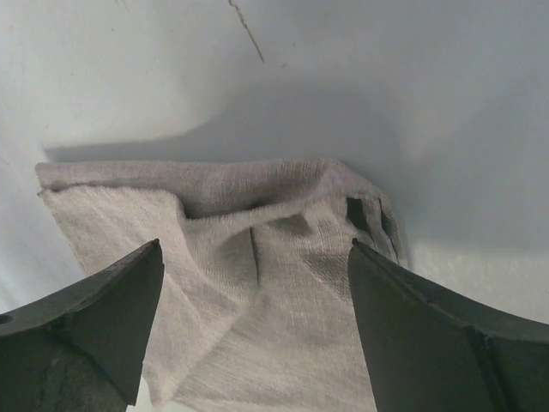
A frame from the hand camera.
end effector tip to the cloth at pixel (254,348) distance = 114 millimetres.
